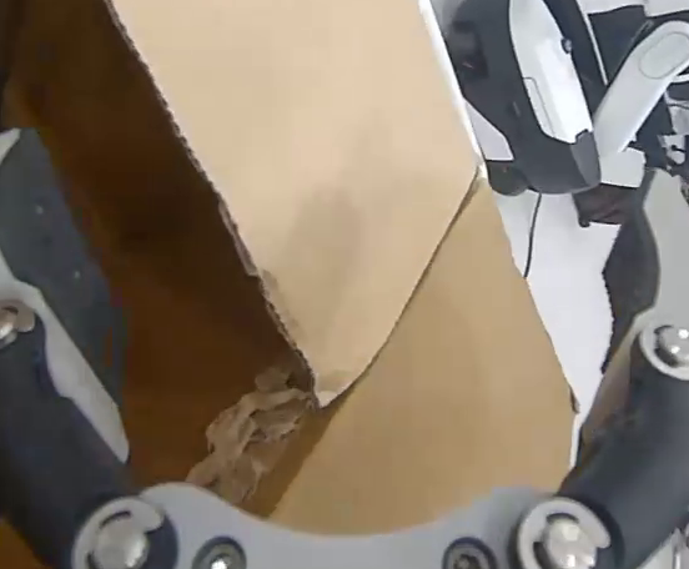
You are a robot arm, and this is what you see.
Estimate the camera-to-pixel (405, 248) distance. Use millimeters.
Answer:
around 175 millimeters
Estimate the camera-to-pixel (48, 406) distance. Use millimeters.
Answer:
around 78 millimeters
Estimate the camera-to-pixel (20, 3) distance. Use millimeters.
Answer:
around 223 millimeters
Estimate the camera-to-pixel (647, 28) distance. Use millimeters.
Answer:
around 1591 millimeters
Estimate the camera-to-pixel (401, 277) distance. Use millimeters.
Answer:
around 172 millimeters
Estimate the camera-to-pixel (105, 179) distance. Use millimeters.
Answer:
around 259 millimeters
